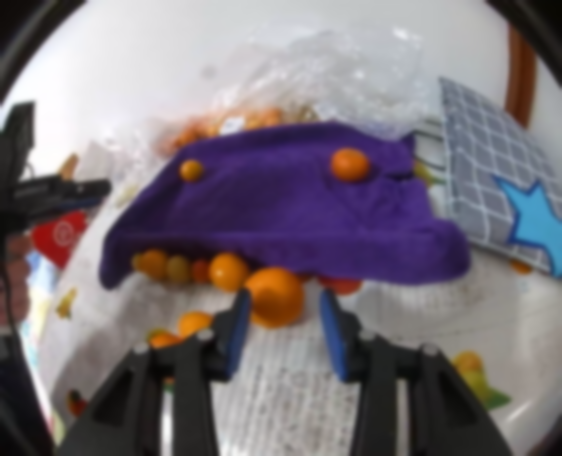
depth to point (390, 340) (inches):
4.9
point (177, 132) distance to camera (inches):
14.9
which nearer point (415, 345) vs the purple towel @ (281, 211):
point (415, 345)
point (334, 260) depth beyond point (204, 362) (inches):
3.6
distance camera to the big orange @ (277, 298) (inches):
5.1
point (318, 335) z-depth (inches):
5.5
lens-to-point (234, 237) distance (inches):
6.3
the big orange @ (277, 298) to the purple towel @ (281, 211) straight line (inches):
4.3
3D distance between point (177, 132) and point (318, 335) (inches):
18.0
